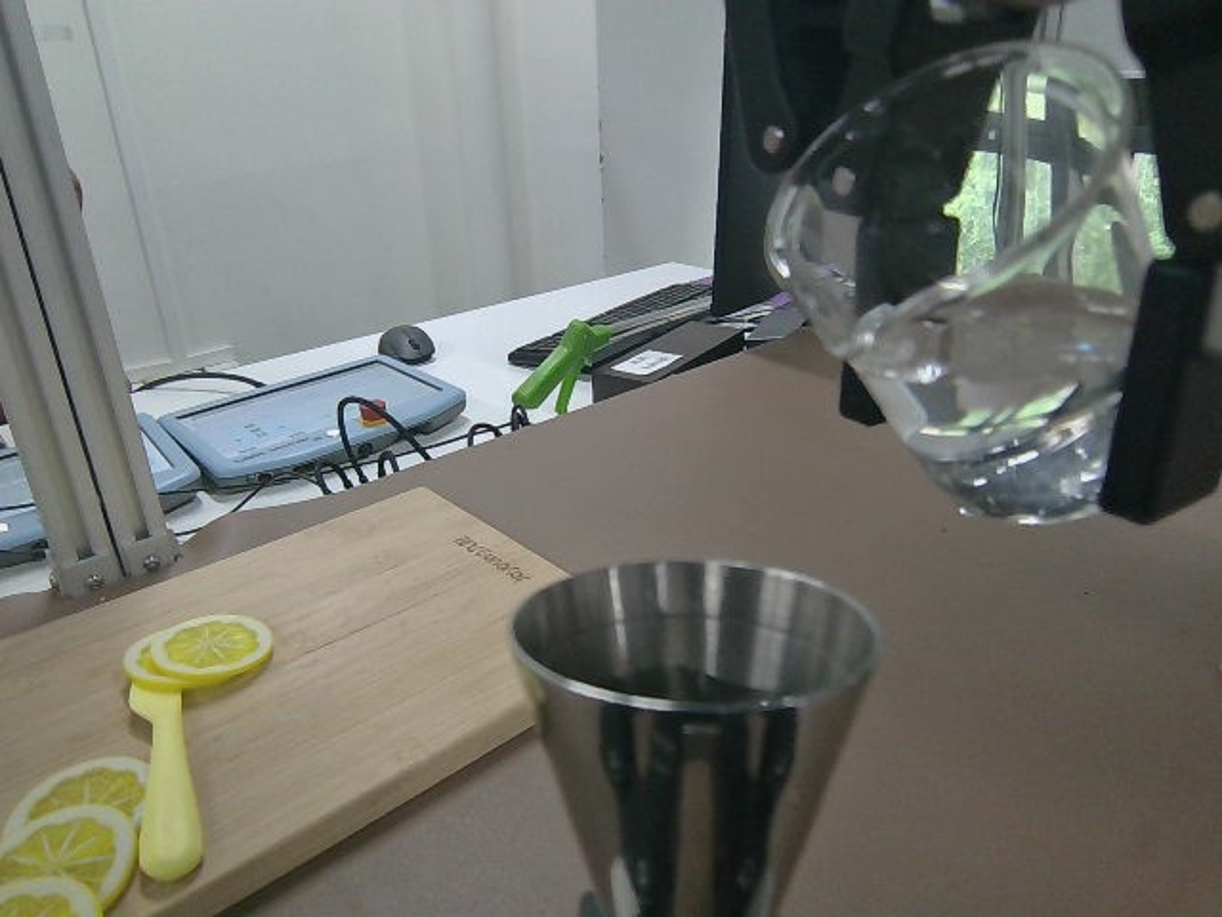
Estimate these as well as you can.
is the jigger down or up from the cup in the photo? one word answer Down.
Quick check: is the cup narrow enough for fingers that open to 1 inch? No.
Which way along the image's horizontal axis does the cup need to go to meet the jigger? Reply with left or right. Left.
